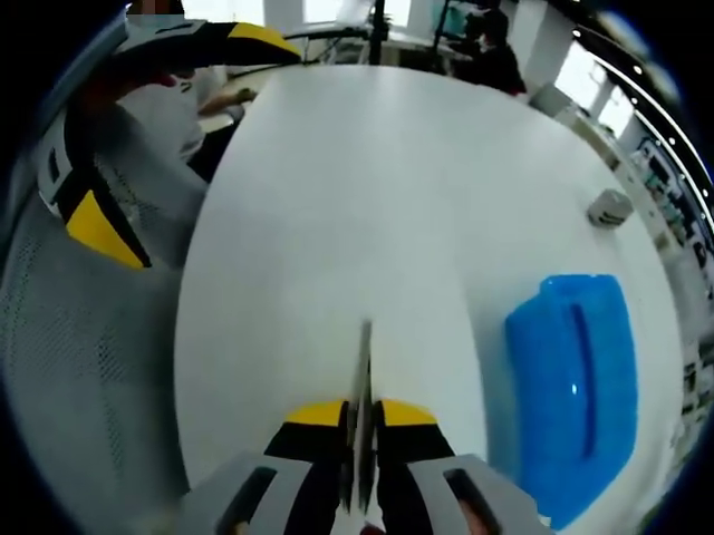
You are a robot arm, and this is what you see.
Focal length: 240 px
Query: Depth of the spot at (529,338) from the viewer? Roughly is fine. Write numbers in words.
Result: twelve centimetres
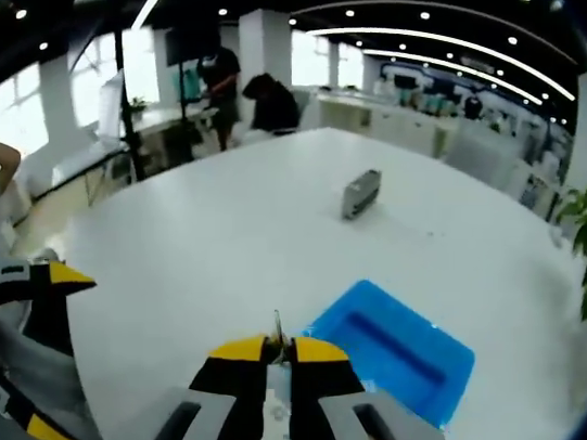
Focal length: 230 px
Query: Depth of the spot at (286,47) from the viewer? Roughly is fine. Write numbers in words.
Result: three hundred four centimetres
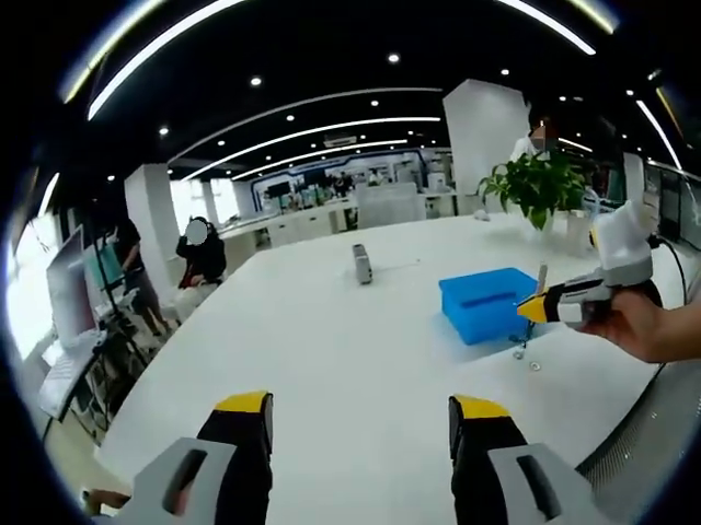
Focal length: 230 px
Query: Depth of the spot at (391,155) from the viewer? Roughly is fine. Write numbers in words.
Result: four hundred fifty-seven centimetres
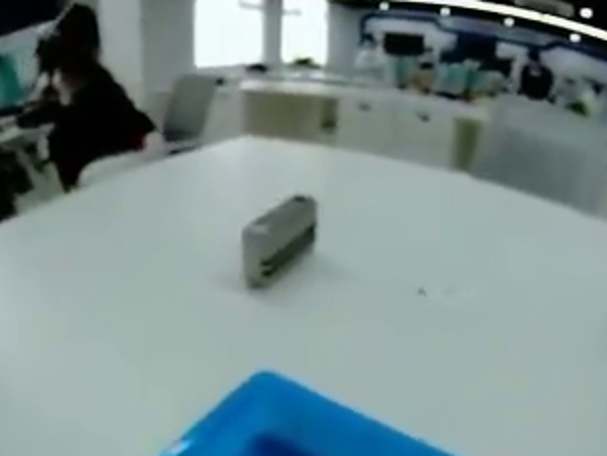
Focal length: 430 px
Query: Depth of the spot at (567,141) from the viewer? Roughly is fine. Write numbers in words.
Result: one hundred twenty-three centimetres
